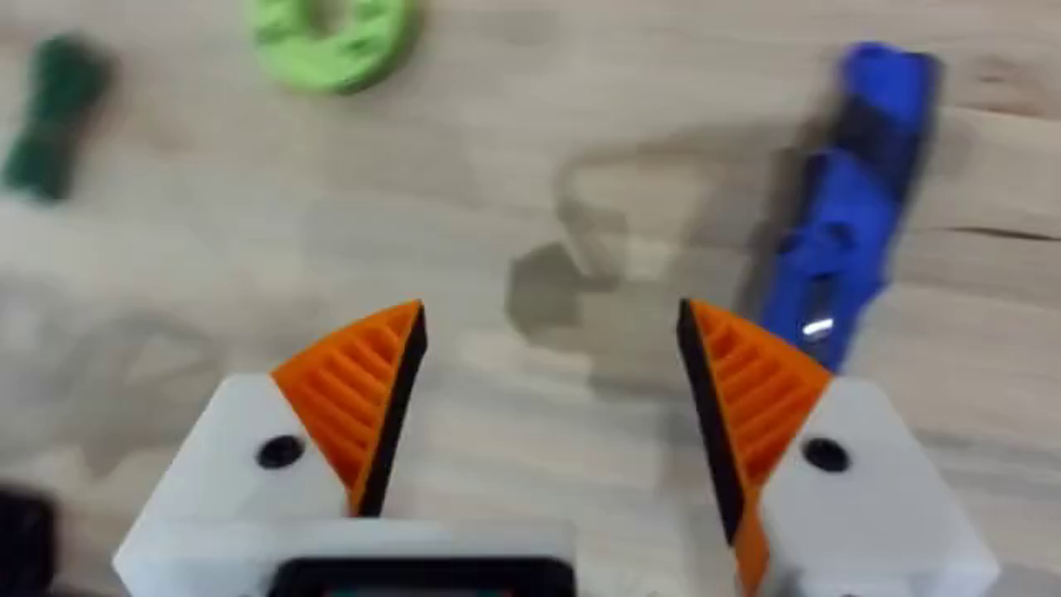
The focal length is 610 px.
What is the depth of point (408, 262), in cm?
36.7
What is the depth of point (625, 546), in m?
0.375
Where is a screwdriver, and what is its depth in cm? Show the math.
Position in the image: (846, 216)
Opposite edges: (802, 183), (901, 221)
Size in pixels = sqrt((901 - 802)^2 + (221 - 183)^2) = 106 px
True size: about 4.9 cm
Depth = focal length * true size / size in pixels = 610 * 4.9 / 106 = 28.2 cm
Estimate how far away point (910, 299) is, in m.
0.329
